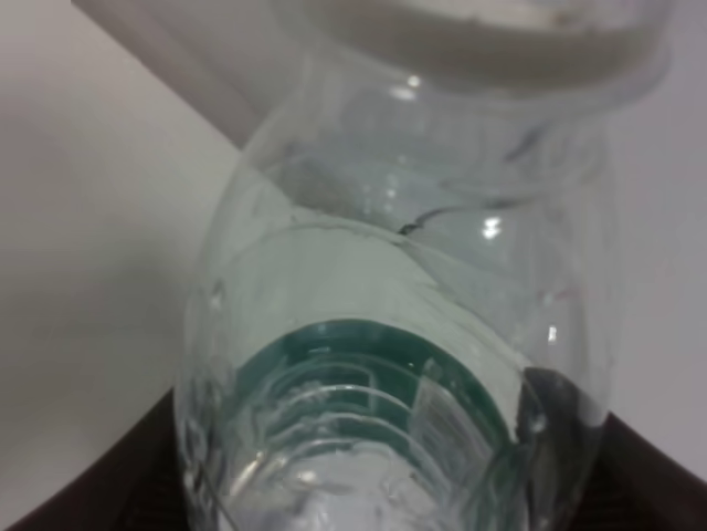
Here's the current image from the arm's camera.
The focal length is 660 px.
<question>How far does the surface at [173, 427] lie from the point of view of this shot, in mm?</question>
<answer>108</answer>
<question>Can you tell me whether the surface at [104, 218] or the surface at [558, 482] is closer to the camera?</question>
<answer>surface at [558, 482]</answer>
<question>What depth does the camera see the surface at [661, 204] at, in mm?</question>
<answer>270</answer>
